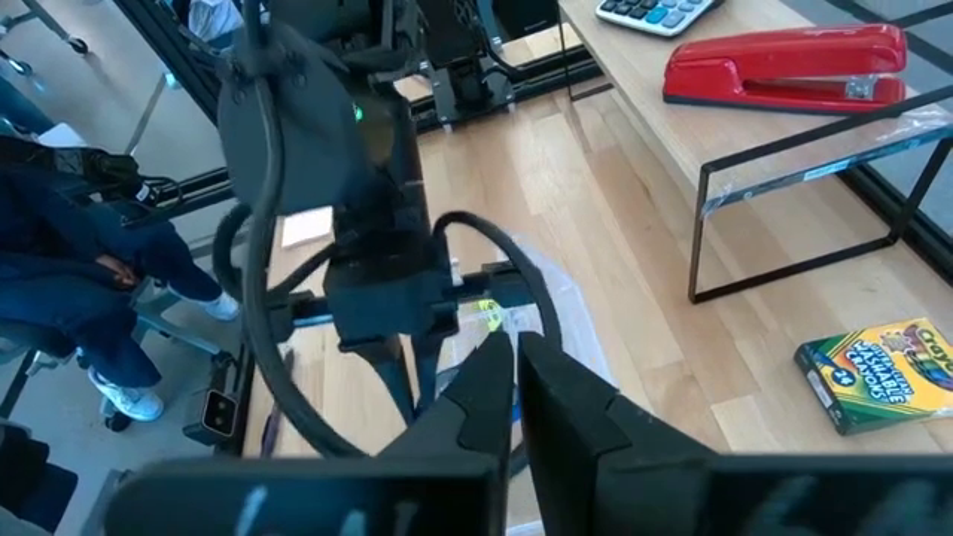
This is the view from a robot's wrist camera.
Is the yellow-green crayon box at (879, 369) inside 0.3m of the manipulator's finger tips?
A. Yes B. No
B
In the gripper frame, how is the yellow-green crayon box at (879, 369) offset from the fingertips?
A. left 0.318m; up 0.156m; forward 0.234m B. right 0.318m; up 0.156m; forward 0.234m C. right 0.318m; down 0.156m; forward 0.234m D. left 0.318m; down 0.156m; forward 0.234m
C
